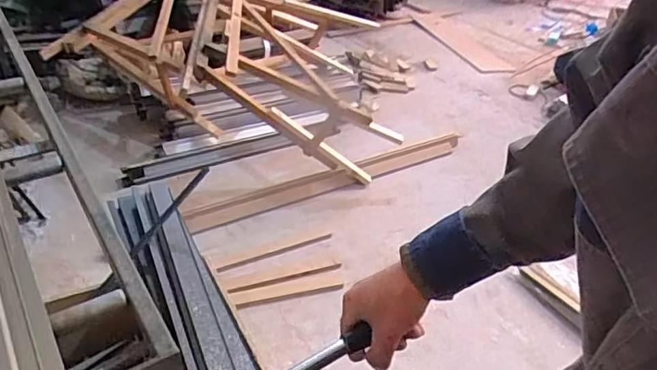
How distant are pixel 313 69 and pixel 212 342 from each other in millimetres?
2092

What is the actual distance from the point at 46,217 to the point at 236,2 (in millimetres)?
1348

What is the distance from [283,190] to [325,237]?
1.088 ft

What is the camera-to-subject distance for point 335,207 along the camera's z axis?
228.8 centimetres

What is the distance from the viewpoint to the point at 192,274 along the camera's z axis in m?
1.187

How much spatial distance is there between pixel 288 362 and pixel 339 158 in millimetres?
1070

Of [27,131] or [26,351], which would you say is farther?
[27,131]

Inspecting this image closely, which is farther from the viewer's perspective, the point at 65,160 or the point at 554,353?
the point at 554,353

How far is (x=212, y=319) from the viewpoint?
1097 mm

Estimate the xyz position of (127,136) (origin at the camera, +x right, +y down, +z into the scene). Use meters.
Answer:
(-0.985, -0.239, 2.604)

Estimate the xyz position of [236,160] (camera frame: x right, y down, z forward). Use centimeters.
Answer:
(-44.2, -11.6, 254.1)

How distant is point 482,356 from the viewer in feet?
5.367

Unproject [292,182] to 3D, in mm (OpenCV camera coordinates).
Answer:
(-160, -11, 2368)

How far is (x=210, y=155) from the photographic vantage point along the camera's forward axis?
2529mm

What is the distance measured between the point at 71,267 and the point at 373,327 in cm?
160.7

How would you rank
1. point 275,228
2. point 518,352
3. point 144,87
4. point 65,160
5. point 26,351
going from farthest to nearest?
point 144,87 → point 275,228 → point 518,352 → point 65,160 → point 26,351

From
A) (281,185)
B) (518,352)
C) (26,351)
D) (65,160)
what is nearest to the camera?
(26,351)

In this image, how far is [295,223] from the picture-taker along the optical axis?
85.34 inches

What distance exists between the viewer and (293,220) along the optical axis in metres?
2.178

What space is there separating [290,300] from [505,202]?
4.656ft

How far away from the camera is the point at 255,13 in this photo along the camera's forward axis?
2.699 metres

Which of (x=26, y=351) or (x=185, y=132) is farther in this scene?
(x=185, y=132)

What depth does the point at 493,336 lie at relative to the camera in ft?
5.538
